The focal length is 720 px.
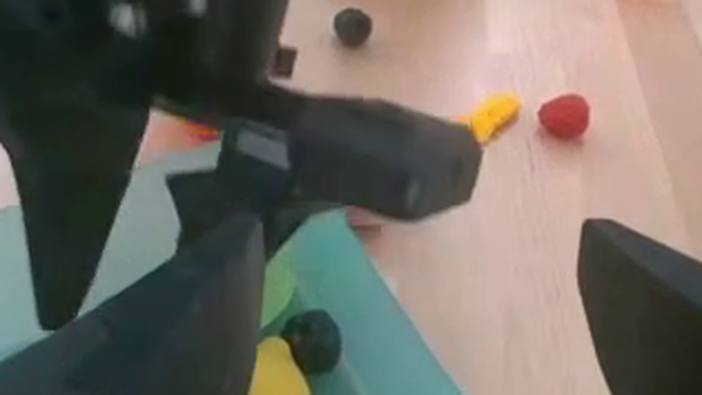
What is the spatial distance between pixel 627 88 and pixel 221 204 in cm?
32.3

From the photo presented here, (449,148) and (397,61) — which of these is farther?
(397,61)

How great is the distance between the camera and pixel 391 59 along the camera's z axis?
1.467ft

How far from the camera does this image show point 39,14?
0.469 ft

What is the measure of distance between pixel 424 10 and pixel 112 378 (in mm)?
454

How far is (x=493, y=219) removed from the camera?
35.7 cm

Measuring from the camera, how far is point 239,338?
0.302 ft

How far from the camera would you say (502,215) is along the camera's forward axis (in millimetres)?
360

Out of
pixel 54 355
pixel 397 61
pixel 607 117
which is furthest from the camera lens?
pixel 397 61

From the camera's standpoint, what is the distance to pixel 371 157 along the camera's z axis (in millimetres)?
158

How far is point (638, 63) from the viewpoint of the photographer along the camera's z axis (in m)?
0.451

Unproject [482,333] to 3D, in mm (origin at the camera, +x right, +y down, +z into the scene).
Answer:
(56, 57, 309)

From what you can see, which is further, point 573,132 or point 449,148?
point 573,132

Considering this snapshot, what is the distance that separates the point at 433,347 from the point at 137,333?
0.805ft

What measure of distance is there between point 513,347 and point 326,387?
8.0 centimetres

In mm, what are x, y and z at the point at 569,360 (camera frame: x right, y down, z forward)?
(90, 66, 301)

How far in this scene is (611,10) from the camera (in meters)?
0.494

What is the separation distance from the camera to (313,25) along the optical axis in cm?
47.0

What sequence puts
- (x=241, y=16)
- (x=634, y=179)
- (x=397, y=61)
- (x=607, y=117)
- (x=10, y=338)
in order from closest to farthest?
(x=241, y=16) < (x=10, y=338) < (x=634, y=179) < (x=607, y=117) < (x=397, y=61)

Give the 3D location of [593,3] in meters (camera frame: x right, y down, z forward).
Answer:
(0.174, -0.139, 0.500)

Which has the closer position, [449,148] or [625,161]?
[449,148]

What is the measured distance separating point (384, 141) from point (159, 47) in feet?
0.203

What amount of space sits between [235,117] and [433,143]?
0.055m
